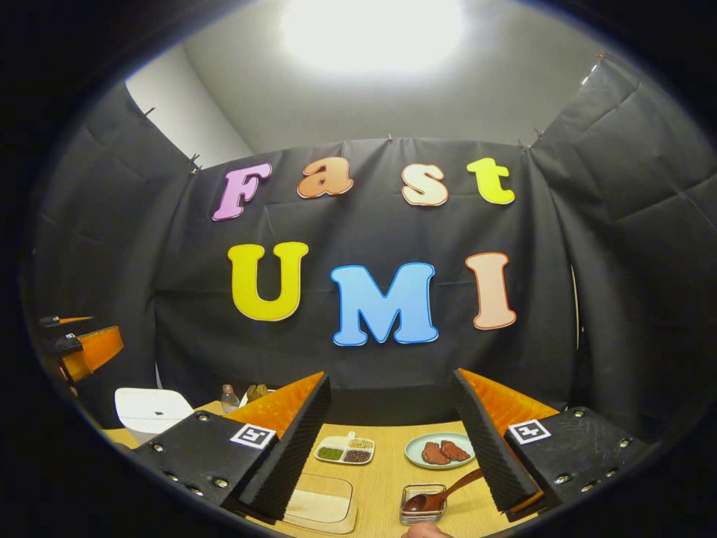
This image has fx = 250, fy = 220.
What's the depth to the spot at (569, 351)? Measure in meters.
0.576 meters.
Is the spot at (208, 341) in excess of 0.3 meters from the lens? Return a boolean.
True
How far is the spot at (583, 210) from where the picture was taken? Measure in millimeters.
556 millimeters.
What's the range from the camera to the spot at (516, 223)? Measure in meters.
0.825 meters.
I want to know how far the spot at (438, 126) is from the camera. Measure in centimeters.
190.0 centimeters.
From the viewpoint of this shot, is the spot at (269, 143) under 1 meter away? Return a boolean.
False
